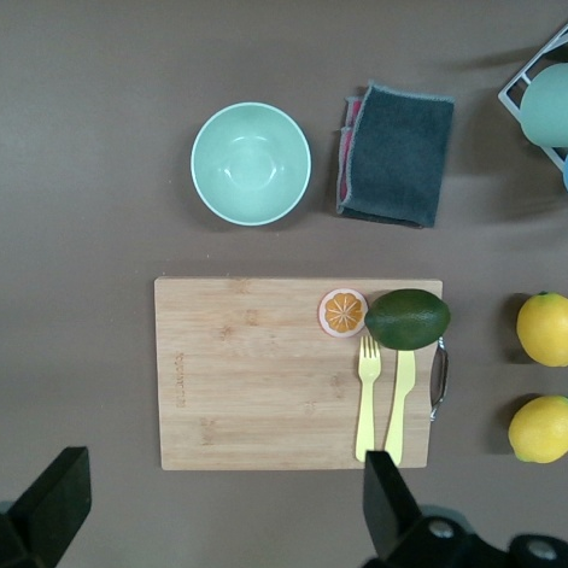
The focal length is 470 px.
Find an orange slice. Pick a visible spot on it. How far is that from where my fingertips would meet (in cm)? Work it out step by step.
Where the fingertips would meet: at (231, 461), depth ≈ 16.4 cm
Orange slice: at (344, 306), depth ≈ 53.6 cm
Ahead = object depth - fingertip depth = 53.6 - 16.4 = 37.2 cm
Right of the fingertips ≈ 10.5 cm
Down from the fingertips ≈ -4.2 cm
Total distance = √(ahead² + right² + down²) = √(37.2² + 10.5² + (-4.2)²) = 38.9 cm
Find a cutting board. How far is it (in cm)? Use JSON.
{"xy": [261, 391], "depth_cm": 55.7}
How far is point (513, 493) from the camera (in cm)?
60.3
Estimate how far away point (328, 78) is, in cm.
50.8
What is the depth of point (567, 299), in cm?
52.0
